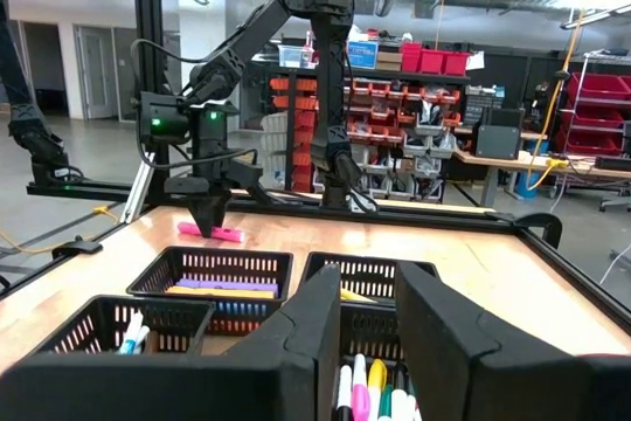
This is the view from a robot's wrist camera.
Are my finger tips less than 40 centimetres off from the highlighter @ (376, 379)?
yes
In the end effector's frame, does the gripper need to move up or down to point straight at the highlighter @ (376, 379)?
down
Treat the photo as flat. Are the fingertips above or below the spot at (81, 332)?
above
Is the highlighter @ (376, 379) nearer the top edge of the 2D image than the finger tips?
no
